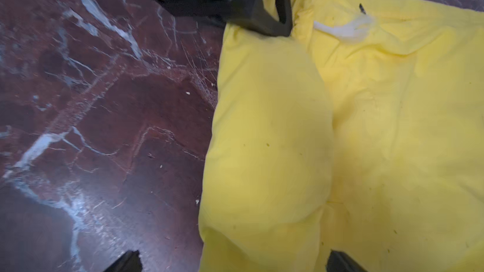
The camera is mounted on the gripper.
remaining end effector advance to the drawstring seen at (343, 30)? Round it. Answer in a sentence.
The gripper's remaining advance to be level with the drawstring seen at (343, 30) is 0.17 meters.
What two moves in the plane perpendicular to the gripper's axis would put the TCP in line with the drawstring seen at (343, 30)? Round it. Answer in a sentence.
In the gripper frame, pointing the fingers straight at the drawstring seen at (343, 30) calls for a shift of 0.11 meters right and 0.10 meters up.
